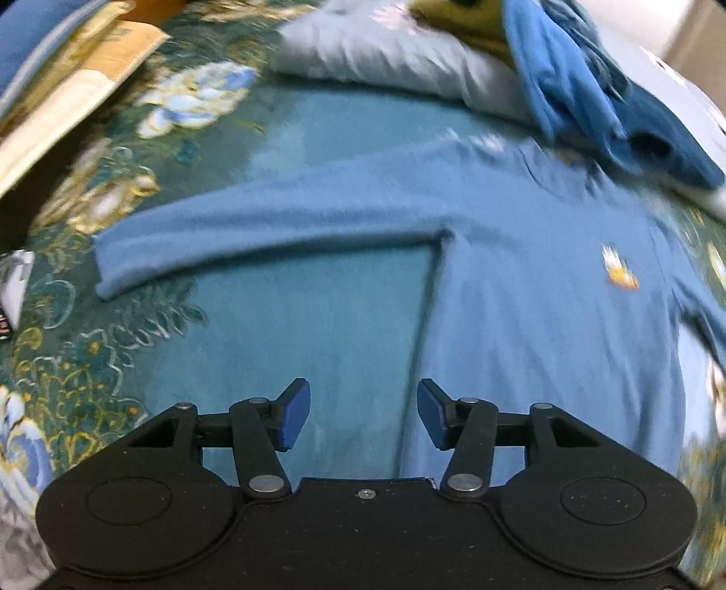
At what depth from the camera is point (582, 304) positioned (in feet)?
0.90

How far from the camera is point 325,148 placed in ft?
1.10

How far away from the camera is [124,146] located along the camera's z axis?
1.101ft

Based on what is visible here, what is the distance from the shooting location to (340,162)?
328mm

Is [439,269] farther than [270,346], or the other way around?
[439,269]

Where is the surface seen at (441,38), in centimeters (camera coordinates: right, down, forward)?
(9.9, -35.9, 34.9)

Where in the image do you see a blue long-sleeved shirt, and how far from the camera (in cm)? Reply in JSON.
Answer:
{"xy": [535, 271], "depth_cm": 28.6}

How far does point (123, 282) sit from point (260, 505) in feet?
0.95

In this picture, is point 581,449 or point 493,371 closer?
point 581,449

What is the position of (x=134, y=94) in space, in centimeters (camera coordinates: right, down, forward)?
(-39.5, -35.0, 38.2)

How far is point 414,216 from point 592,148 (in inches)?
12.37

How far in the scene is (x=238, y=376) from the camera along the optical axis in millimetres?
234

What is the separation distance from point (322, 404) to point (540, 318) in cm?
19.3

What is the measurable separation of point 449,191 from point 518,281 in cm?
11.4

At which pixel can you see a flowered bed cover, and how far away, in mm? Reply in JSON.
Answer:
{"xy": [82, 345], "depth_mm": 228}

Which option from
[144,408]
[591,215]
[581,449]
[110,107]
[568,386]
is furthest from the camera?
[110,107]

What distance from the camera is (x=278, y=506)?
0.05 metres

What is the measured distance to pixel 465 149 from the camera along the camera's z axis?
13.74 inches

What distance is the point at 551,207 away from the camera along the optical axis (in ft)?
1.06
